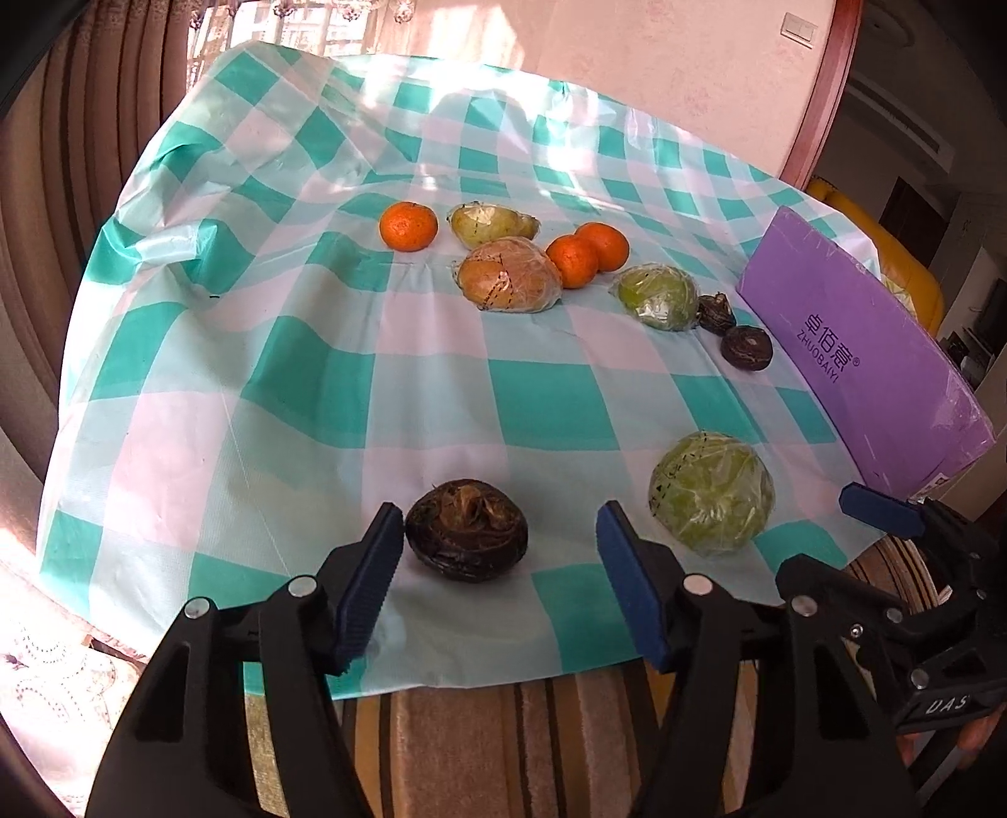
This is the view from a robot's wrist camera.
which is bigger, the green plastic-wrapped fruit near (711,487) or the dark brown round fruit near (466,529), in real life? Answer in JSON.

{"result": "green plastic-wrapped fruit"}

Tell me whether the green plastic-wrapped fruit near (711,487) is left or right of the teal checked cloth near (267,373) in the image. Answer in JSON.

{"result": "right"}

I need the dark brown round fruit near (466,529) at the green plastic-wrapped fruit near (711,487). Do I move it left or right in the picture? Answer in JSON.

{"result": "right"}

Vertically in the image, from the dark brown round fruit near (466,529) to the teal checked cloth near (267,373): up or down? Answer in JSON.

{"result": "up"}

